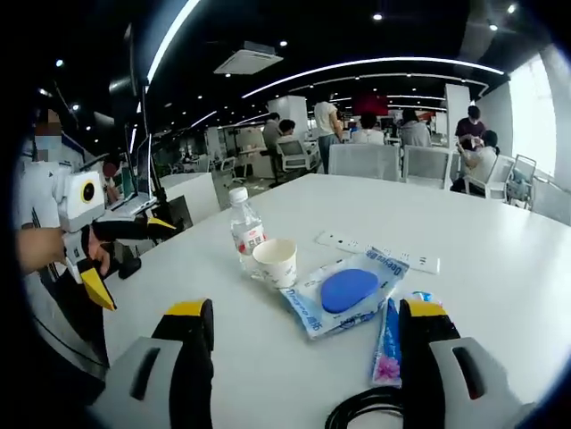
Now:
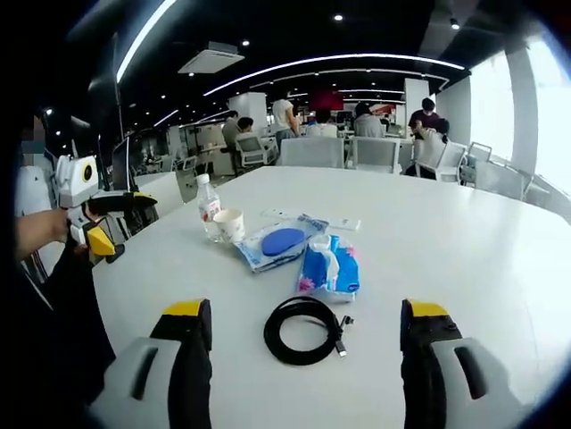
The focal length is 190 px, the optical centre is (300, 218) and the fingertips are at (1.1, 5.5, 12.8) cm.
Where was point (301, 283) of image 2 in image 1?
[380, 365]
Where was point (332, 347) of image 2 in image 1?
out of view
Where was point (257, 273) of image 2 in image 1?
[316, 341]
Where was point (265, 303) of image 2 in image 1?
[328, 388]
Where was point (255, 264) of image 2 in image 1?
[314, 328]
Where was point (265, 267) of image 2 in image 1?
[328, 333]
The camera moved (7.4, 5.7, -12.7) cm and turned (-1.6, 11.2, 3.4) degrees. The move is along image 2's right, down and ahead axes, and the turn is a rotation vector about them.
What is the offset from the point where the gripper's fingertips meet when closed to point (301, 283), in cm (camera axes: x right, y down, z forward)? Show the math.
Match in image 1: (380, 365)
Lens distortion: too large to triangulate
Depth ≈ 31.0 cm
Right of the camera ≈ 0.1 cm
Down from the camera ≈ 11.1 cm
Offset = (right, down, depth) − fingertips = (0.1, 11.1, 31.0) − (1.1, 5.5, 12.8) = (-1.0, 5.6, 18.2) cm
Between the fingers? no
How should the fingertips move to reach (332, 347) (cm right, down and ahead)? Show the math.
Match in image 1: out of view, so can't triangulate
Depth ≈ 21.4 cm
Right of the camera ≈ 4.4 cm
Down from the camera ≈ 17.6 cm
Offset = (right, down, depth) − fingertips = (4.4, 17.6, 21.4) − (1.1, 5.5, 12.8) = (3.3, 12.1, 8.6) cm
Between the fingers? no
